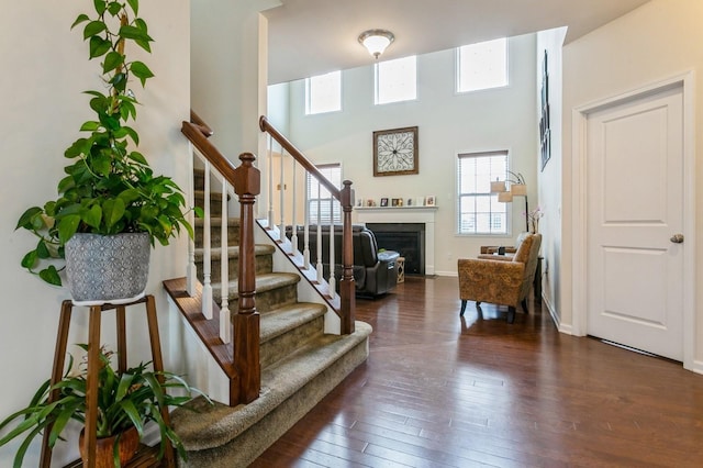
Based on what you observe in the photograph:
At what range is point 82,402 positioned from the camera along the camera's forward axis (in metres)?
1.10

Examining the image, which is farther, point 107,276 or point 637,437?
point 637,437

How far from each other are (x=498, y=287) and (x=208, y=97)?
3267mm

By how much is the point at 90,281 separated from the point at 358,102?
25.0 feet

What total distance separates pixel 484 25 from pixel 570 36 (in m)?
0.78

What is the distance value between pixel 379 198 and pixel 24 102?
6822 mm

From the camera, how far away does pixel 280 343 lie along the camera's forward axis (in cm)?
205

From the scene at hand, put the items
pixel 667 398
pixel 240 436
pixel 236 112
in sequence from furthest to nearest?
pixel 236 112, pixel 667 398, pixel 240 436

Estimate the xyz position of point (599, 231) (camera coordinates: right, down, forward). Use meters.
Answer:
(2.12, -0.02, 3.07)

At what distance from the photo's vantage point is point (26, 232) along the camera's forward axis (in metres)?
1.21

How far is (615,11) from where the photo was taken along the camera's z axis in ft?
9.04

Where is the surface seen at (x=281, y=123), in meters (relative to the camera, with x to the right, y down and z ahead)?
(-1.67, -2.65, 8.59)

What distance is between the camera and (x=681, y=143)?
2498 millimetres

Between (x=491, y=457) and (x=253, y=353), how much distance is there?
1.11m

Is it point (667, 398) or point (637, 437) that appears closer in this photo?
point (637, 437)

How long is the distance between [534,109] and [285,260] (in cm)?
601

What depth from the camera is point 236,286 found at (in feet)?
6.63

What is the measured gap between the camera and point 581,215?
3168 millimetres

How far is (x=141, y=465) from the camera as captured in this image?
1.23 m

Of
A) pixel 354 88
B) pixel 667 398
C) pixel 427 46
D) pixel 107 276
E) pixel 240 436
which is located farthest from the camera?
pixel 354 88

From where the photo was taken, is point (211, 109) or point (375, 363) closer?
point (375, 363)

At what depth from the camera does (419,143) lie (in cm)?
744

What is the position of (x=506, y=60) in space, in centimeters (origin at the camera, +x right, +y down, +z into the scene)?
(294, -327, 679)
